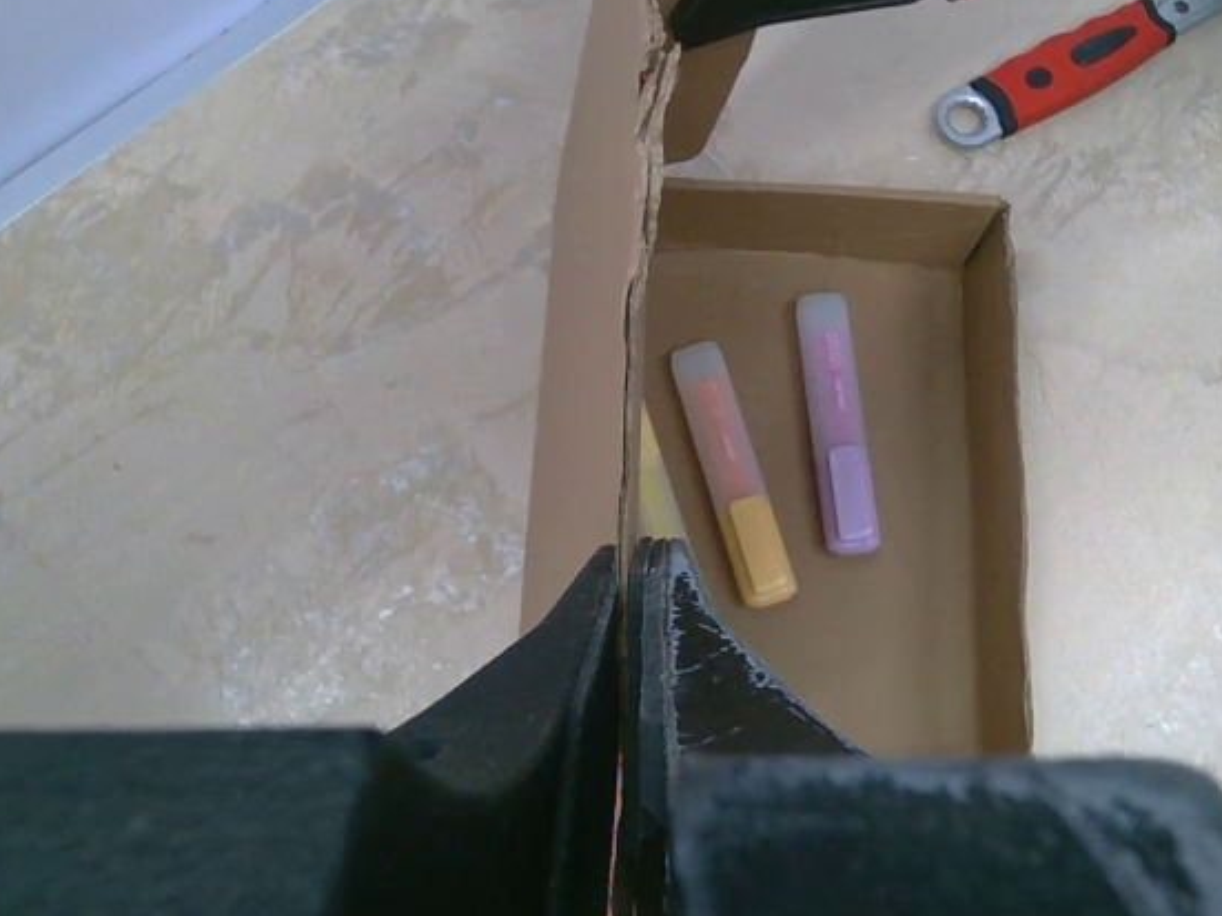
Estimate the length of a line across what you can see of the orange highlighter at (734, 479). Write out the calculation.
True size ≈ 11.7 cm
Endpoints: (693, 346), (773, 605)
Size in the image = √((773 − 693)² + (605 − 346)²) = 271 px
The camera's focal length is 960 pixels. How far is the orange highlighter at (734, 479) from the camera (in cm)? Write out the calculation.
Distance = focal length × true size / size in the image = 960 × 11.7 / 271 = 41.4 cm
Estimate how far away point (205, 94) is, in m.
0.475
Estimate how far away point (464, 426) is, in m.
0.430
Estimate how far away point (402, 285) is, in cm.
44.9
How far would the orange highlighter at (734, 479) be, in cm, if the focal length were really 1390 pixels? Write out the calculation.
Distance = focal length × true size / size in the image = 1390 × 11.7 / 271 = 60.0 cm
